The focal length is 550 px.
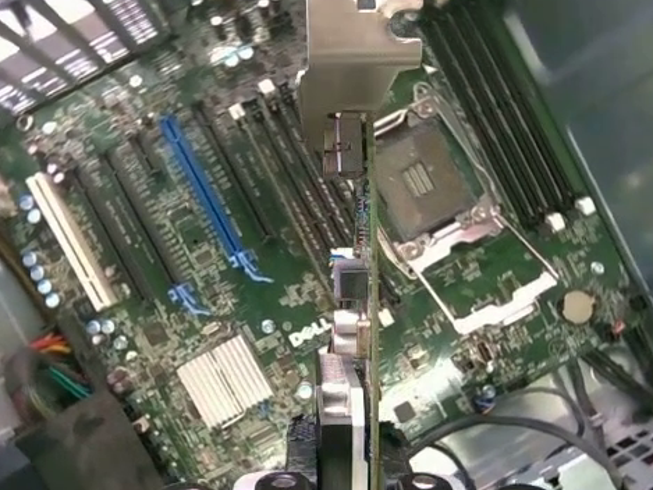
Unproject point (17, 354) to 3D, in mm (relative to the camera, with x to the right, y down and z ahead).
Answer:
(-155, 55, 268)

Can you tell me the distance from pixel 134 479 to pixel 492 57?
312mm

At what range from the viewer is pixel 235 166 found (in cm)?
32.8

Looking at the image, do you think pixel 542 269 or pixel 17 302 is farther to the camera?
pixel 542 269

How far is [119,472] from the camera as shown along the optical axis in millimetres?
262

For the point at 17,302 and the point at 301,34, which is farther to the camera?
the point at 301,34

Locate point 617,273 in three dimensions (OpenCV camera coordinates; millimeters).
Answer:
(179, 18, 338)

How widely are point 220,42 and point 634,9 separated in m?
0.216

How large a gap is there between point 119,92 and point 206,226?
95 millimetres

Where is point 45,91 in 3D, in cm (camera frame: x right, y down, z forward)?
(-16.0, -8.7, 31.2)

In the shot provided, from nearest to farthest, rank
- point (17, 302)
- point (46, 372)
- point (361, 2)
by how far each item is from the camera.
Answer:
point (46, 372) < point (17, 302) < point (361, 2)

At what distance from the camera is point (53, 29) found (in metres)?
0.265

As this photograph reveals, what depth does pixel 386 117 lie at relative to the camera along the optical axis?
331 mm

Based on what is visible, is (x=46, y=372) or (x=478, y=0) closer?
(x=46, y=372)

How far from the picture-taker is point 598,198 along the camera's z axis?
33.2 centimetres

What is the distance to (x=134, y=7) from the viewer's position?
11.02 inches

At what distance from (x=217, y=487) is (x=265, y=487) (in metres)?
0.252

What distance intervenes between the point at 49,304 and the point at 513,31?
0.319 m

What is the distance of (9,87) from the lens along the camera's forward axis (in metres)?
0.291

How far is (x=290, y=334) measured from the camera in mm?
328

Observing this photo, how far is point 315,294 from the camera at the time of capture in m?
0.328

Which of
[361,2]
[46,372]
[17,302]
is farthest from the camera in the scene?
[361,2]

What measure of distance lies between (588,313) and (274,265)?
0.192m
